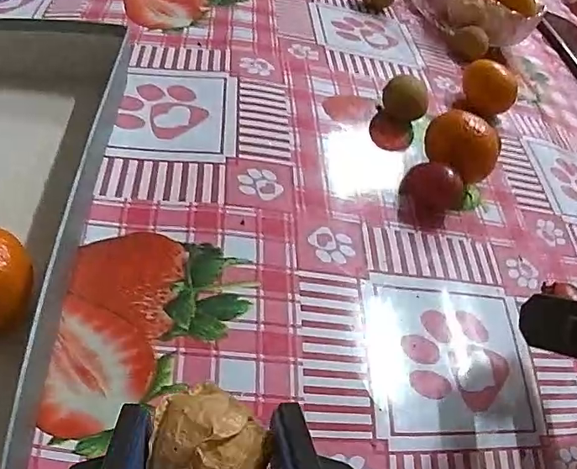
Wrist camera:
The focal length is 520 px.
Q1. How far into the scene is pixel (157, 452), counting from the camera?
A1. Estimated at 9.7 cm.

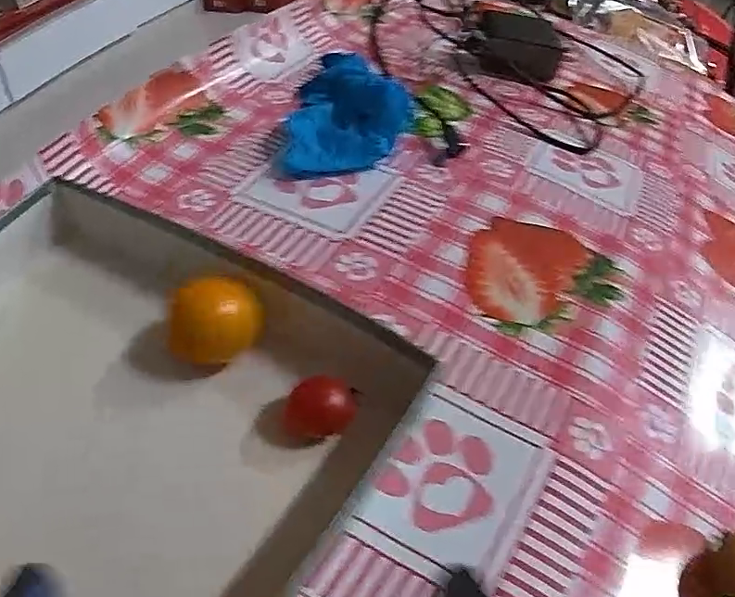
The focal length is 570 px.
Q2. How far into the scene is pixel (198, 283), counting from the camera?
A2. Estimated at 20.9 cm.

